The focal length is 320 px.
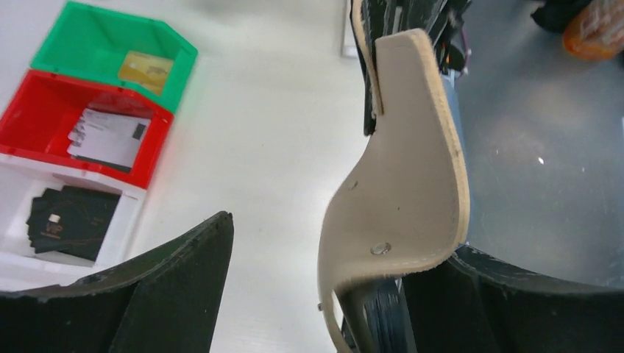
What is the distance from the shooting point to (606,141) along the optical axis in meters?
0.584

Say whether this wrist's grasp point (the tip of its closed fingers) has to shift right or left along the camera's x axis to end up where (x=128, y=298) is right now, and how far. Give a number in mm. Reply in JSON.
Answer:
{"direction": "left", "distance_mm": 37}

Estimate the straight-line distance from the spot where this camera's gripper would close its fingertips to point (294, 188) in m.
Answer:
0.344

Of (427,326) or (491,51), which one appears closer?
(427,326)

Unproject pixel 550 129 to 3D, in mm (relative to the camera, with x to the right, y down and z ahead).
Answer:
(427, -88, 578)

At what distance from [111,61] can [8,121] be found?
0.586ft

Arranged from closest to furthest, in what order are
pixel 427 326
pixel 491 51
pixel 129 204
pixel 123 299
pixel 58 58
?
pixel 123 299 → pixel 427 326 → pixel 129 204 → pixel 58 58 → pixel 491 51

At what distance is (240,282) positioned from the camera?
1.450ft

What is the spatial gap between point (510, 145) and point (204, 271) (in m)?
0.595

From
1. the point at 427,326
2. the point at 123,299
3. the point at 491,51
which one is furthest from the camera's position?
the point at 491,51

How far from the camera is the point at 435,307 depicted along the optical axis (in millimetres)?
97

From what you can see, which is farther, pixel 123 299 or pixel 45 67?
pixel 45 67

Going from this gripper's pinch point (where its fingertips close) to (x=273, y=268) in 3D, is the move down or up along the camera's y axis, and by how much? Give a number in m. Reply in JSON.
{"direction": "down", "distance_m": 0.110}

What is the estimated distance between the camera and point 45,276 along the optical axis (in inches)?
15.17

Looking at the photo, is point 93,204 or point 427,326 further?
point 93,204

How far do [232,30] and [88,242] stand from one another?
0.408m

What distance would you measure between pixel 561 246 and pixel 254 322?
496 mm

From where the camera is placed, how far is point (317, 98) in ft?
1.782

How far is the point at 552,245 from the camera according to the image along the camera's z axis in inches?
20.05

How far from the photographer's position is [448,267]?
8.8cm

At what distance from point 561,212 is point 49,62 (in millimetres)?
817

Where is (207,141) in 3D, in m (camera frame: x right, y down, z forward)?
(-0.172, -0.056, 0.498)

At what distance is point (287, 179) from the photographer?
495 millimetres

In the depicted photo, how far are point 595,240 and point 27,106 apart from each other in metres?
0.873

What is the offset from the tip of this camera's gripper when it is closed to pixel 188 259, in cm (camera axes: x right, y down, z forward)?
(-3.7, 0.6, -5.4)

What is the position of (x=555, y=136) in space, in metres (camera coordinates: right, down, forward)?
(0.434, -0.075, 0.575)

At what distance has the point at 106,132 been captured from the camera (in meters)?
0.463
